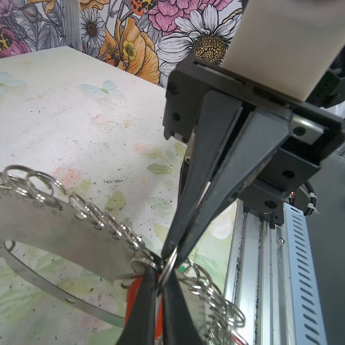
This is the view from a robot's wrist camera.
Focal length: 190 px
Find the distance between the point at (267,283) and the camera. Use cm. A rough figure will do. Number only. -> 29
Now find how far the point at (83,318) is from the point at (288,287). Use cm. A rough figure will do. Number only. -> 27
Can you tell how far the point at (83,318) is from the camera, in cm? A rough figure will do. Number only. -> 20
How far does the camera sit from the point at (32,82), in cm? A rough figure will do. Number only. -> 46
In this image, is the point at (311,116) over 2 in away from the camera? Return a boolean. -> true
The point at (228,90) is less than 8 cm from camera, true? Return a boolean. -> false
